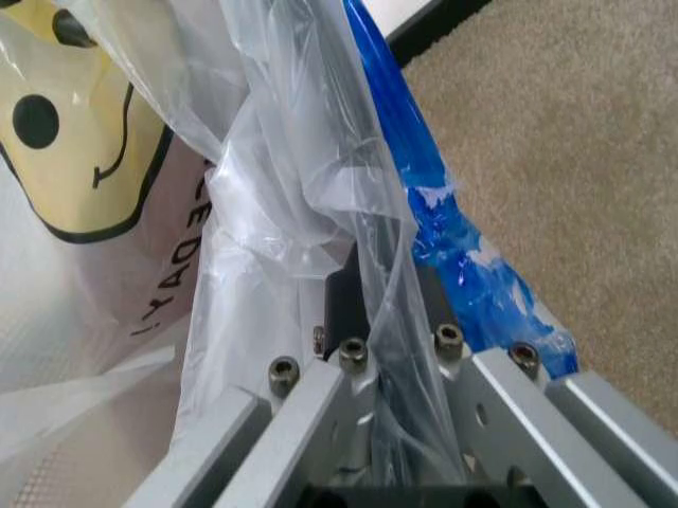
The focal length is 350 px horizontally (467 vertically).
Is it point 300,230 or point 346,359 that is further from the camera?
point 300,230

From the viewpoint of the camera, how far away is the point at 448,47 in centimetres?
48.4

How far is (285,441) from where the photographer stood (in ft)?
0.212

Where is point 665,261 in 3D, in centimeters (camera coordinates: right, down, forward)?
(30.7, 0.5, 31.6)

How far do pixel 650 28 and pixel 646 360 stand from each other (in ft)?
0.929

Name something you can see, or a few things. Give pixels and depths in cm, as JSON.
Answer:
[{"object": "bag", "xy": [265, 212], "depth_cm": 12.7}]

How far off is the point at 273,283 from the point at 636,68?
46.1cm

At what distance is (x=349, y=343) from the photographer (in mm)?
91

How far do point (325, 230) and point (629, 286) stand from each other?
348 mm

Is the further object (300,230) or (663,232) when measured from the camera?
(663,232)

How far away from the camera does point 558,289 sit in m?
0.348

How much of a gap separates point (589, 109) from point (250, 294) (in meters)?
0.432

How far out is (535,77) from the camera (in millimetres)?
422

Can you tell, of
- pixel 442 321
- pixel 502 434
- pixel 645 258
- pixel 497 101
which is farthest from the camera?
pixel 497 101

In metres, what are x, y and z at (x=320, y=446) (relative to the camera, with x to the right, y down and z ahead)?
(-0.003, 0.029, 0.070)

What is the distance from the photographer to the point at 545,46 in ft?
1.403

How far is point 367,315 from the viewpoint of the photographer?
0.332ft

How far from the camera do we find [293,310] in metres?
0.127
